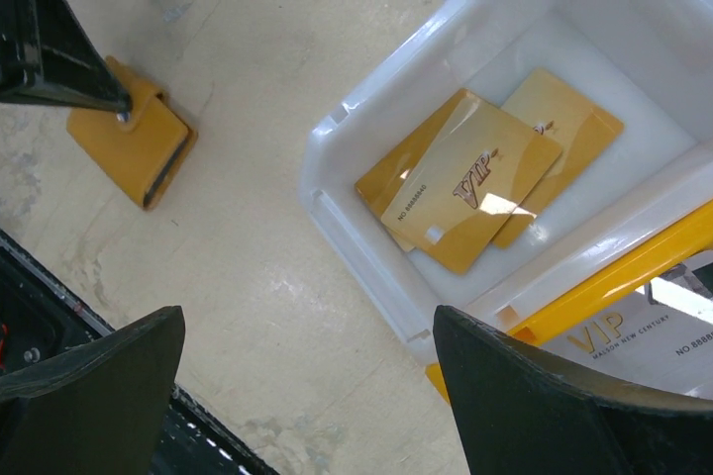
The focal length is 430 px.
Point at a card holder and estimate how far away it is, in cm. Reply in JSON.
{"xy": [132, 143], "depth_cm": 32.3}
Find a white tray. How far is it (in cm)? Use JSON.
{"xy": [349, 228], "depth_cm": 22.9}
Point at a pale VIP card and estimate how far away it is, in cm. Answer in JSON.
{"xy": [647, 337], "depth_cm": 20.9}
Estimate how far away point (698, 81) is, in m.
0.170
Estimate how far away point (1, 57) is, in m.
0.223
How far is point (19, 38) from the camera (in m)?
0.221
